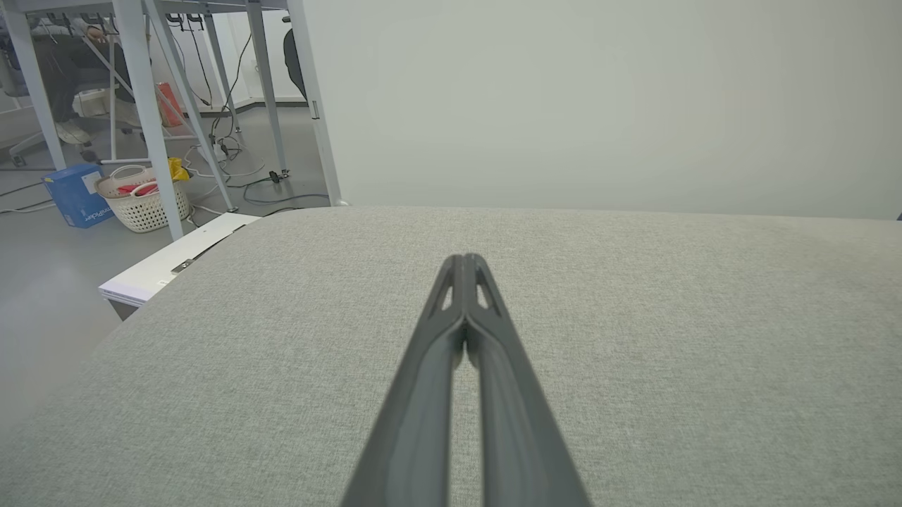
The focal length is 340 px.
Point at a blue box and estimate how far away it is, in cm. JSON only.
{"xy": [82, 205], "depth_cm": 124.2}
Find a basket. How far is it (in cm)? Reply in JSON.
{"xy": [136, 208], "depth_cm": 117.1}
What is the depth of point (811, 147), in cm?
57.7
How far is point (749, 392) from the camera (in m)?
0.222
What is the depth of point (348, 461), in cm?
20.1
